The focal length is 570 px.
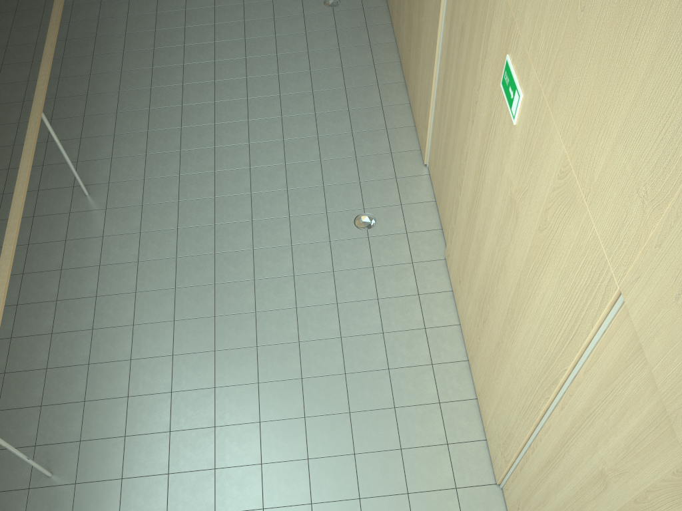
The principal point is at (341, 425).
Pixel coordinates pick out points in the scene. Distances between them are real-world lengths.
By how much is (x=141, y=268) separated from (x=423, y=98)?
2765 millimetres

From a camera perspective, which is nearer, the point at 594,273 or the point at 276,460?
the point at 594,273

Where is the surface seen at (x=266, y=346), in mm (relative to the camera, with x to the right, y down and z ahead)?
(-572, -599, 4316)

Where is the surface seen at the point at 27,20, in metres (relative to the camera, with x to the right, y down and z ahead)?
(-3.49, -4.51, 6.30)

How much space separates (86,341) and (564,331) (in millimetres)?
3557

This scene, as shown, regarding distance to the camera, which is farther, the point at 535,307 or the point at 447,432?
the point at 447,432

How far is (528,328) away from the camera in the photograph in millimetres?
2836

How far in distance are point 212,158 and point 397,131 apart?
5.67 feet

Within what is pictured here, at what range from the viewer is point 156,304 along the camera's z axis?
4.53 metres

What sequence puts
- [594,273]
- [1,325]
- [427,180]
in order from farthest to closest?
[427,180]
[1,325]
[594,273]

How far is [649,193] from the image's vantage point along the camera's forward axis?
1.69 metres

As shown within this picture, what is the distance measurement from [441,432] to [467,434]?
7.1 inches

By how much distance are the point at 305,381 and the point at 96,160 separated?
10.3 ft

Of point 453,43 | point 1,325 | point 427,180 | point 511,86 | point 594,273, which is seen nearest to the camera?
point 594,273

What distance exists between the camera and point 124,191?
200 inches

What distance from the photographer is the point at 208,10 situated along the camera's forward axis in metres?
6.23

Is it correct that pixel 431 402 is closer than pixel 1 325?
Yes

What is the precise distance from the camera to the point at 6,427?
13.5ft

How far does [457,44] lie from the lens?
3.69 m

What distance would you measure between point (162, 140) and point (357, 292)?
102 inches

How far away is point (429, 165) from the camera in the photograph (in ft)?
16.3

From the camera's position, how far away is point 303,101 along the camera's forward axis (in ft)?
18.1

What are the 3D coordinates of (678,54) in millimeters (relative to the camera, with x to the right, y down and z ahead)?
(888, -974, 1489)
